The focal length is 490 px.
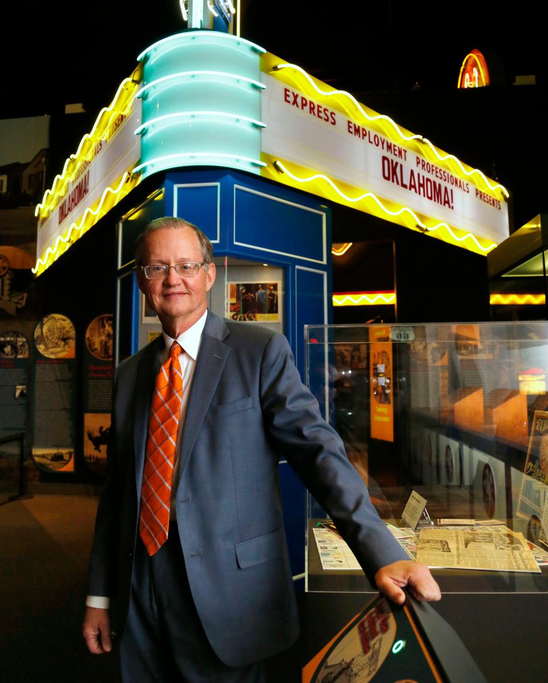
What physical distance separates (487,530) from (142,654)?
144 centimetres

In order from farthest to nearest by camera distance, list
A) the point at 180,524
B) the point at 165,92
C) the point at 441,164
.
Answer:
the point at 441,164 > the point at 165,92 > the point at 180,524

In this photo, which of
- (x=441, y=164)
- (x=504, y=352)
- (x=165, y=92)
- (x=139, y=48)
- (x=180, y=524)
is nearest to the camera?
(x=180, y=524)

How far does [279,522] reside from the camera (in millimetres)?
1397

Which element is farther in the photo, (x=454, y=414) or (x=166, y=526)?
(x=454, y=414)

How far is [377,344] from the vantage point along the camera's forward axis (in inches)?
82.6

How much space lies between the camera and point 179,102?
3553 millimetres

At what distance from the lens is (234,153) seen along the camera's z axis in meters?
3.59

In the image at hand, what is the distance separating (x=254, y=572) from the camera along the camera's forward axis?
4.34 feet

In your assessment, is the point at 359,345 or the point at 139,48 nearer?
the point at 359,345

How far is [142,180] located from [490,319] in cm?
489

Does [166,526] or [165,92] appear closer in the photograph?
[166,526]

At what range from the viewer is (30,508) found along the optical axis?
20.7 feet

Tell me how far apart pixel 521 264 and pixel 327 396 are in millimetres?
4282

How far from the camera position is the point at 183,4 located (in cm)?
400

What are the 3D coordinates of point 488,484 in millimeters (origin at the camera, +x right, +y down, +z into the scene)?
(951, 636, 2156)

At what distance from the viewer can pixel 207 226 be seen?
13.0ft

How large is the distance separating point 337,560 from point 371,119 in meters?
4.10

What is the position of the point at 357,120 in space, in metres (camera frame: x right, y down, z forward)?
(0.77, -2.04, 4.49)

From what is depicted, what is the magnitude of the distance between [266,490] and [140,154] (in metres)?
3.28

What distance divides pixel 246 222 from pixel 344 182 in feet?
3.31

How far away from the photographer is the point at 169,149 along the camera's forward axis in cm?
363

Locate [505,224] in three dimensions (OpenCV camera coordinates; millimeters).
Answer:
(3200, -1618, 6719)
